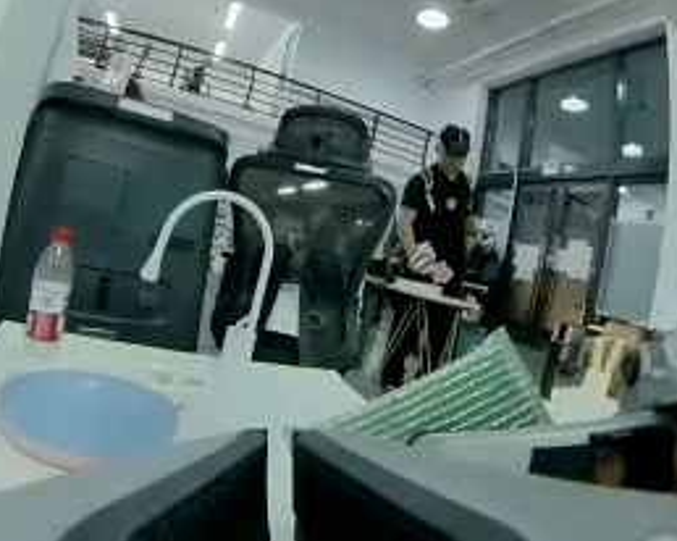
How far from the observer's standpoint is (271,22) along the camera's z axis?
5.92 meters

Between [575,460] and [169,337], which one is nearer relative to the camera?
[575,460]

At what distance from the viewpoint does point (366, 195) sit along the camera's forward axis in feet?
3.87

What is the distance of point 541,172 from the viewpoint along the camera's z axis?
5951 mm

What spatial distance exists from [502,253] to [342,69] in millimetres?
4137

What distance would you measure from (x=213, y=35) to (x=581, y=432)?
7.13 m

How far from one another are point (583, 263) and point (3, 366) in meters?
6.11

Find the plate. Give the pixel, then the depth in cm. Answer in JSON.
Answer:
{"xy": [90, 418], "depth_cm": 49.2}

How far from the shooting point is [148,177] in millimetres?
887

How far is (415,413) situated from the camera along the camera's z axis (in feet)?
0.59

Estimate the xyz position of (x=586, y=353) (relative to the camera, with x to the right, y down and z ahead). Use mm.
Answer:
(2715, 922, 4075)

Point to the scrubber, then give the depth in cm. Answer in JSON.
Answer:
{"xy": [450, 395], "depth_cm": 18.0}

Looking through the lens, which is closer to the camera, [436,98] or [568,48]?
[568,48]

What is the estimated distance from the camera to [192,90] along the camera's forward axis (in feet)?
18.31

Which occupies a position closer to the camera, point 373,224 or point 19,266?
point 19,266

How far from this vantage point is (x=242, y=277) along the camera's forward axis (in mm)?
1291

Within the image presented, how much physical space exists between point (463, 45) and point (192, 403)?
7592 mm

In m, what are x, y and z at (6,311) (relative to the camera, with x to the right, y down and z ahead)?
(-0.775, 0.112, 0.743)

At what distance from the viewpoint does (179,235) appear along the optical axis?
37.90 inches
